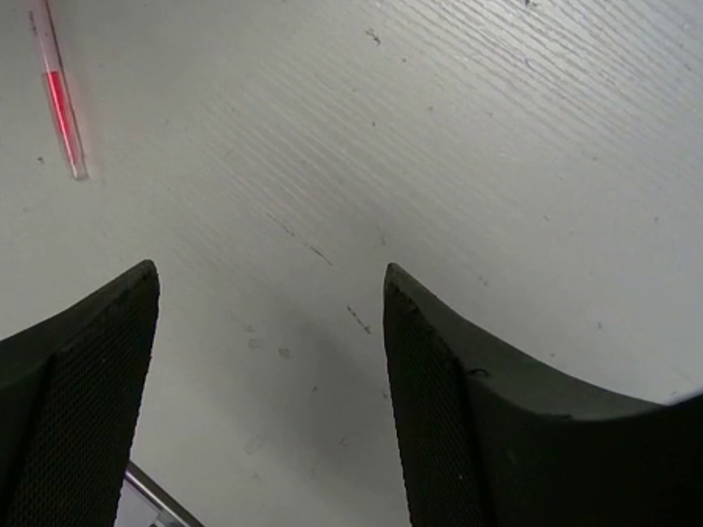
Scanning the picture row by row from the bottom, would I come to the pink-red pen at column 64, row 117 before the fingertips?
no

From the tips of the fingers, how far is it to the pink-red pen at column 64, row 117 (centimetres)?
19.2

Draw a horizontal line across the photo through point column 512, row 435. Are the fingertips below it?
no

